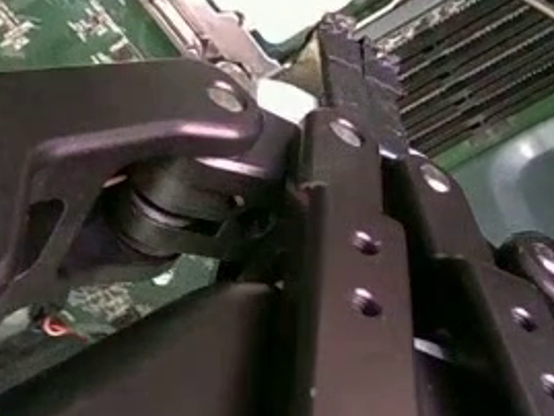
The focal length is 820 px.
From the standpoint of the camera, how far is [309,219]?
9.4 cm

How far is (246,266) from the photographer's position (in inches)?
4.36

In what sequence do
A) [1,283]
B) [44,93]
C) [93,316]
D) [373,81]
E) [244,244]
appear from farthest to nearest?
1. [93,316]
2. [373,81]
3. [244,244]
4. [44,93]
5. [1,283]

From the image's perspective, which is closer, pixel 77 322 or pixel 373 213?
pixel 373 213

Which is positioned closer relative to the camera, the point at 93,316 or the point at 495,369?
the point at 495,369

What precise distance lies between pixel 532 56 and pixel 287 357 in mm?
183

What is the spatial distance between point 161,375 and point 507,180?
19.2cm

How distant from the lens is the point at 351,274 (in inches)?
3.42

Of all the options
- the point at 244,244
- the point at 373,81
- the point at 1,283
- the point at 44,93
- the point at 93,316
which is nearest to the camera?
the point at 1,283

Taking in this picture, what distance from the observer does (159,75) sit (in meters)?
0.108

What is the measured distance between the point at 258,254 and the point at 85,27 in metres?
0.143

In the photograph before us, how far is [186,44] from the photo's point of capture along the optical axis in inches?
8.92

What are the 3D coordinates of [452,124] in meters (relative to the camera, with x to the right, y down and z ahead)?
(0.053, -0.026, 0.247)

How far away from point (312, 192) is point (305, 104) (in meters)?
0.037

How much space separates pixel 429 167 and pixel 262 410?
6.4 cm

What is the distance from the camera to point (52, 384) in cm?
6.9

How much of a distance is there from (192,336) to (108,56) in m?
0.171

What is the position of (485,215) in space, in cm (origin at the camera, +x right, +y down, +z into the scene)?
(6.1, 0.2, 24.0)

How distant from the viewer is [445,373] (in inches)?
3.61

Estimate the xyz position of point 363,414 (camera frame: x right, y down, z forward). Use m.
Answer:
(0.007, 0.017, 0.070)

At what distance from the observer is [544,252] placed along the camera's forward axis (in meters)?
0.120

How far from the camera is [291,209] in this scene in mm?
102

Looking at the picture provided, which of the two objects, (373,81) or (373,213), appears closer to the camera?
(373,213)
